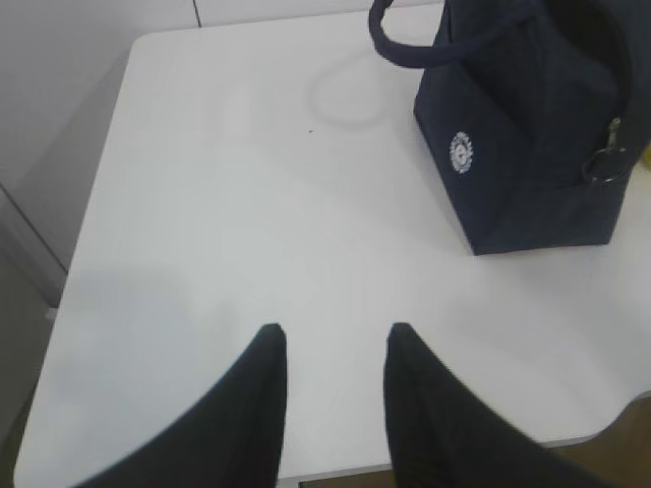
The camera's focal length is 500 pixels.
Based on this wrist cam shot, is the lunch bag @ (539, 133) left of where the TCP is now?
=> No
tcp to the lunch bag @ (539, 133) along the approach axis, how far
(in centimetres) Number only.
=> 16.1
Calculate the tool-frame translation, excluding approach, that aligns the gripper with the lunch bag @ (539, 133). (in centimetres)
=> 10.7 right, 2.8 up
